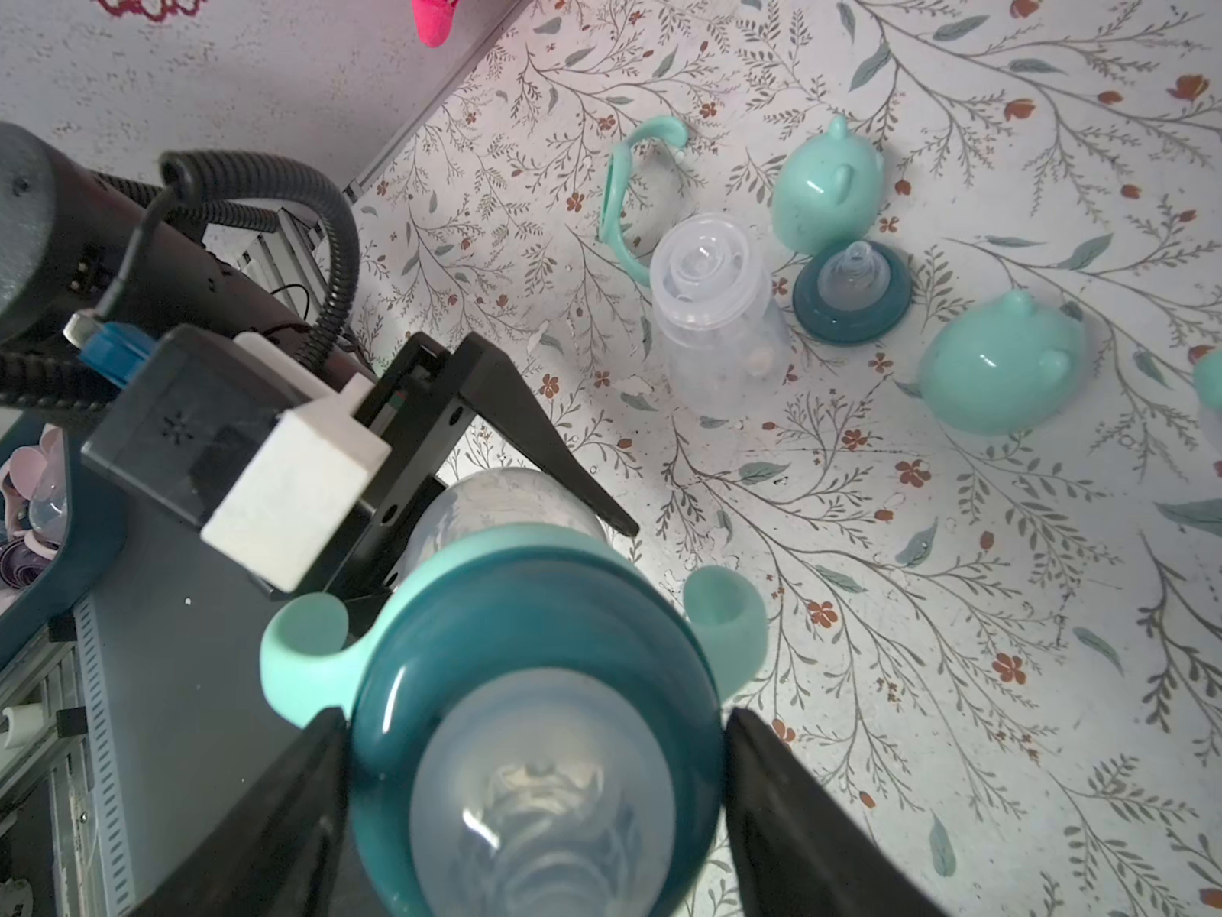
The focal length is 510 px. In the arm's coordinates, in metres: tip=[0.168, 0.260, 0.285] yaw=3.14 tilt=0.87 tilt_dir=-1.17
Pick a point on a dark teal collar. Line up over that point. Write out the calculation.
Dark teal collar: at (525, 609)
Going straight down, the gripper lands at: (539, 741)
Gap right in the image ≈ 0.007 m (measured parallel to the ground, though from here the point appears left of the landing spot)
Gap up in the image ≈ 0.021 m
Image right, in the arm's axes = (cos(yaw), sin(yaw)) = (cos(3.14), sin(3.14)) = (-1.000, 0.002)
Image up, in the arm's axes = (-sin(yaw), cos(yaw)) = (-0.002, -1.000)
Move = gap right · image right + gap up · image up = 0.007 · (-1.000, 0.002) + 0.021 · (-0.002, -1.000) = (-0.007, -0.021) m
New position = tip + move = (0.168, 0.260) + (-0.007, -0.021) = (0.161, 0.239) m
Length of the move = √((-0.007)² + (-0.021)²) = 0.022 m
Lined up to begin with (within 0.02 m)? 0.022 ≥ 0.02, so no
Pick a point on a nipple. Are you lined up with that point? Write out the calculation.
Nipple: at (538, 801)
Going straight down, the gripper lands at: (539, 741)
Gap right in the image ≈ 0.009 m
Gap up in the image ≈ -0.003 m
Image right, in the arm's axes = (cos(yaw), sin(yaw)) = (cos(3.14), sin(3.14)) = (-1.000, 0.002)
Image up, in the arm's axes = (-sin(yaw), cos(yaw)) = (-0.002, -1.000)
Move = gap right · image right + gap up · image up = 0.009 · (-1.000, 0.002) + (-0.003) · (-0.002, -1.000) = (-0.009, 0.003) m
New position = tip + move = (0.168, 0.260) + (-0.009, 0.003) = (0.159, 0.263) m
Length of the move = √((-0.009)² + 0.003²) = 0.009 m
Lined up (within 0.02 m)? 0.009 < 0.02, so yes
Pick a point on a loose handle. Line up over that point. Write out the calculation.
Loose handle: at (615, 187)
Going straight down, the gripper lands at: (539, 741)
Gap right in the image ≈ -0.034 m (measured parallel to the ground, though from here the point appears right of the landing spot)
Gap up in the image ≈ 0.307 m
Image right, in the arm's axes = (cos(yaw), sin(yaw)) = (cos(3.14), sin(3.14)) = (-1.000, 0.002)
Image up, in the arm's axes = (-sin(yaw), cos(yaw)) = (-0.002, -1.000)
Move = gap right · image right + gap up · image up = -0.034 · (-1.000, 0.002) + 0.307 · (-0.002, -1.000) = (0.033, -0.307) m
New position = tip + move = (0.168, 0.260) + (0.033, -0.307) = (0.201, -0.047) m
Length of the move = √(0.033² + (-0.307)²) = 0.309 m
Lined up to begin with (within 0.02 m)? 0.309 ≥ 0.02, so no
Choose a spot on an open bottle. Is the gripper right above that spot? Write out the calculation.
Open bottle: at (716, 309)
Going straight down, the gripper lands at: (539, 741)
Gap right in the image ≈ 0.030 m
Gap up in the image ≈ 0.153 m
Image right, in the arm's axes = (cos(yaw), sin(yaw)) = (cos(3.14), sin(3.14)) = (-1.000, 0.002)
Image up, in the arm's axes = (-sin(yaw), cos(yaw)) = (-0.002, -1.000)
Move = gap right · image right + gap up · image up = 0.030 · (-1.000, 0.002) + 0.153 · (-0.002, -1.000) = (-0.030, -0.153) m
New position = tip + move = (0.168, 0.260) + (-0.030, -0.153) = (0.138, 0.107) m
Length of the move = √((-0.030)² + (-0.153)²) = 0.156 m
Lined up (within 0.02 m)? 0.156 ≥ 0.02, so no
